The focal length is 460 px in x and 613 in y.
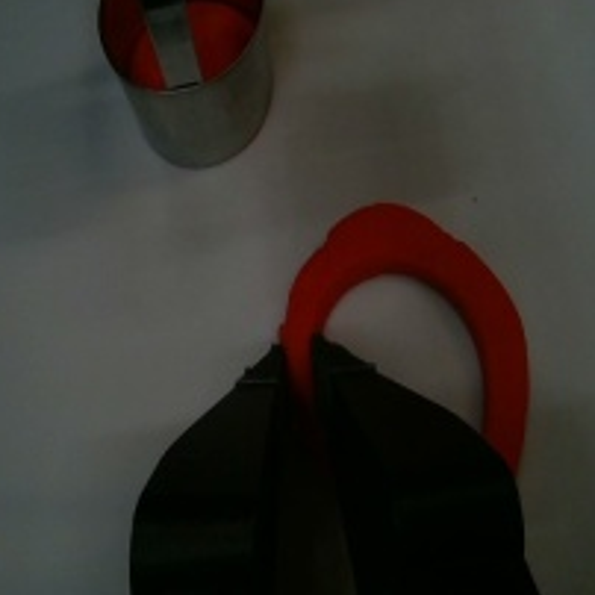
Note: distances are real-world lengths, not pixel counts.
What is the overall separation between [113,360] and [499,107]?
6.23 inches

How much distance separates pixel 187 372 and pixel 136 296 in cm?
2.9

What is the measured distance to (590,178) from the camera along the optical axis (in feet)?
0.547

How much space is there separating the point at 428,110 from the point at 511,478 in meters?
0.128

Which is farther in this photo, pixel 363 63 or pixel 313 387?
pixel 363 63

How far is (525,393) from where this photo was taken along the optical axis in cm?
14.1

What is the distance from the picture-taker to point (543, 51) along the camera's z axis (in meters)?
0.181

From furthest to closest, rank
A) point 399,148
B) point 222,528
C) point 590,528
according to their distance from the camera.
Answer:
point 399,148 → point 590,528 → point 222,528

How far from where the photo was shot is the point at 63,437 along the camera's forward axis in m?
0.151

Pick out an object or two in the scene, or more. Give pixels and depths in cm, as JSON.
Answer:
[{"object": "white cutting board", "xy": [502, 60], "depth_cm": 18.1}, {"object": "round metal cutter", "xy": [192, 45], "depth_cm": 12.9}]

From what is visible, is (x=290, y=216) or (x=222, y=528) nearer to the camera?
(x=222, y=528)

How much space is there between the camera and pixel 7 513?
0.479 ft

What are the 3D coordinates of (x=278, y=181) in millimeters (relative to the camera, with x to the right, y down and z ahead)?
(-7, -32, 172)

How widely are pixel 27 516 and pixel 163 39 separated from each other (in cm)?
11.9

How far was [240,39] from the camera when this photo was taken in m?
0.165

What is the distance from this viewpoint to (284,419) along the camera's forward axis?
0.450ft

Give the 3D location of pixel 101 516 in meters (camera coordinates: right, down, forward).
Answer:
(-0.062, 0.052, 0.145)

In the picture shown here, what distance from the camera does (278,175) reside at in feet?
0.565
